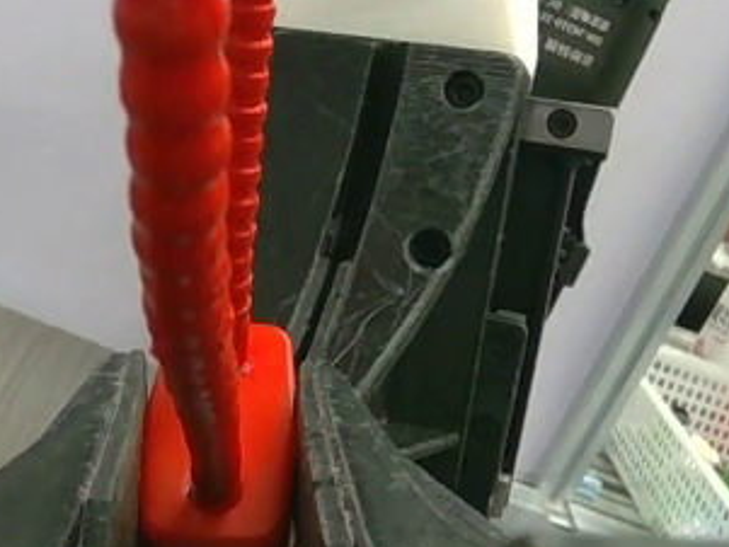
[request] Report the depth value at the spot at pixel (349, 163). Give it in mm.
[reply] 199 millimeters
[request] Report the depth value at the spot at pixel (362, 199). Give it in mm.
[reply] 201 millimeters
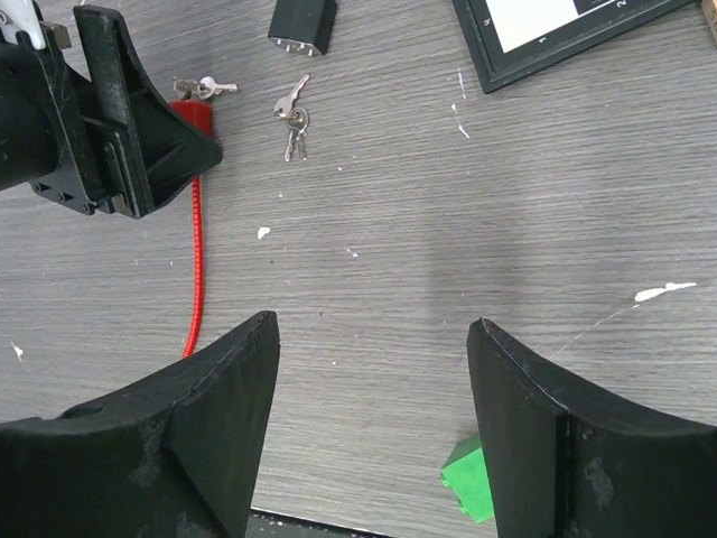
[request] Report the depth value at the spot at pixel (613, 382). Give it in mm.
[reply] 238 millimeters
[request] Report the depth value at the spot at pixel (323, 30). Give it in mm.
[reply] 283 millimeters
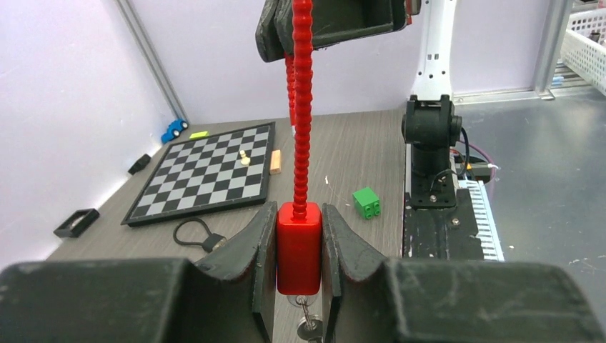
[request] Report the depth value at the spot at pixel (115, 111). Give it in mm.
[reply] 831 millimeters
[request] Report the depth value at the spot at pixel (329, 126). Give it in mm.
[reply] 808 millimeters
